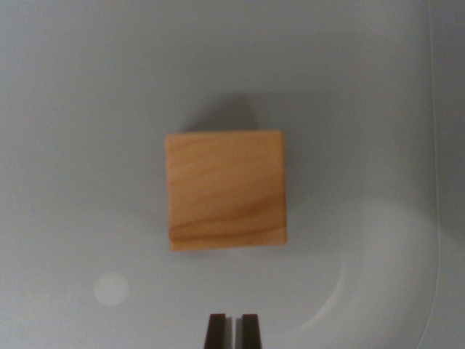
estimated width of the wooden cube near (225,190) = 0.044 metres
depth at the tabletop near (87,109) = 0.198 metres
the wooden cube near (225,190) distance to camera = 0.163 metres
